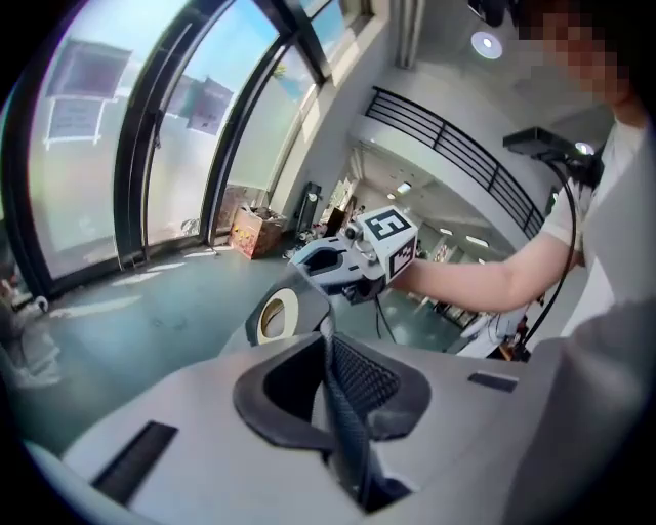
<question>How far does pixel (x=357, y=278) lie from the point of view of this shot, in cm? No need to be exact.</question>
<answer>20 cm.</answer>
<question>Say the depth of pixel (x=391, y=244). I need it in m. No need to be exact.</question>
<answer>0.19 m.</answer>
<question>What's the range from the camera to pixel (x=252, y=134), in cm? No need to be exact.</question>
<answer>120 cm.</answer>
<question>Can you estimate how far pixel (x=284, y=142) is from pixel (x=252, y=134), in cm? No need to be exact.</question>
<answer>45 cm.</answer>
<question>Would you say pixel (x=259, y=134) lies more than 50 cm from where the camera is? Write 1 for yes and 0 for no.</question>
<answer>1</answer>
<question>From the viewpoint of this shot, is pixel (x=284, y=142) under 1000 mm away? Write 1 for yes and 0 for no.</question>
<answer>0</answer>
